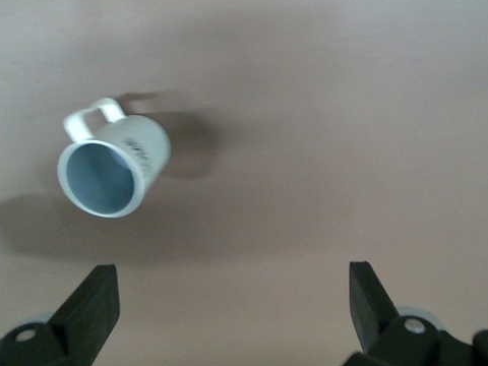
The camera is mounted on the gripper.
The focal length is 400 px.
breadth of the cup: 86 millimetres
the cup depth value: 440 millimetres
